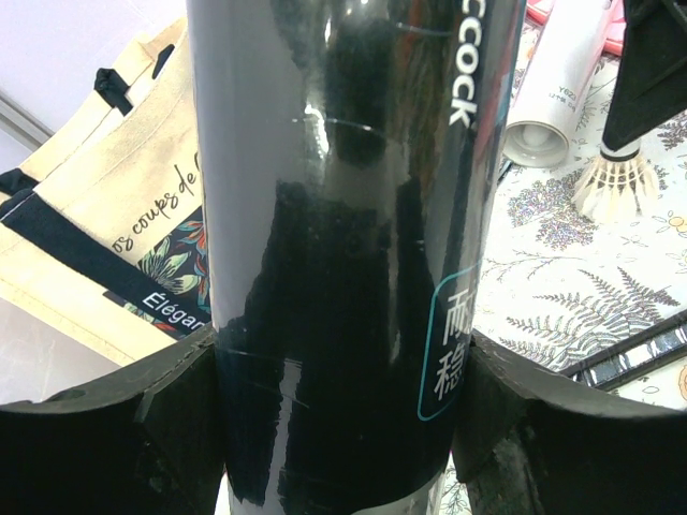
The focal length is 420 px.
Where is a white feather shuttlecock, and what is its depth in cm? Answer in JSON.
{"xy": [618, 185], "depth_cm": 34.2}
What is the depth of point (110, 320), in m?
0.41
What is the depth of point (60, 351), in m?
0.45
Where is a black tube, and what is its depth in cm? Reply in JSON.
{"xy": [349, 172], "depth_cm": 6.8}
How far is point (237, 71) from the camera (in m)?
0.07
